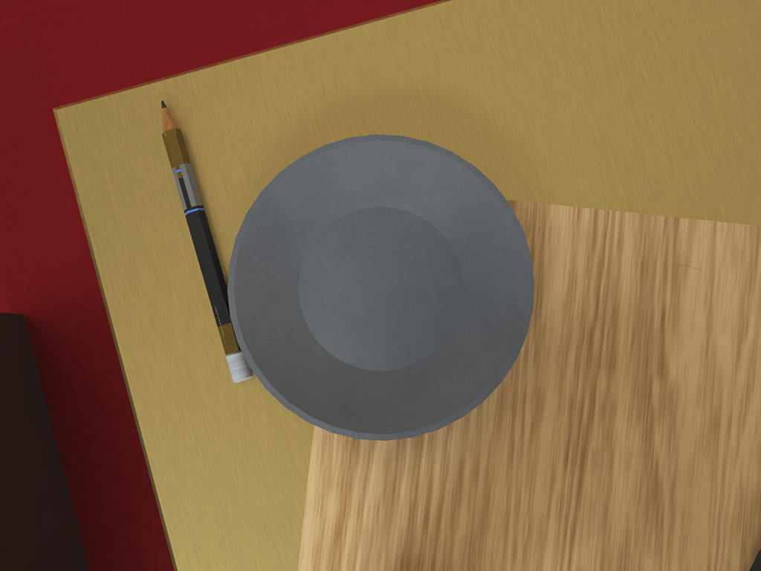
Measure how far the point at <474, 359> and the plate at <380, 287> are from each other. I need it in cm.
Around 6 centimeters.
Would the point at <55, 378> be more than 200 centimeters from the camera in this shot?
Nope.
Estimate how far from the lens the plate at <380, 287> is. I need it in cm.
Around 48 centimeters.
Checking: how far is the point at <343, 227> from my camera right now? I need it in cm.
Around 48 centimeters.
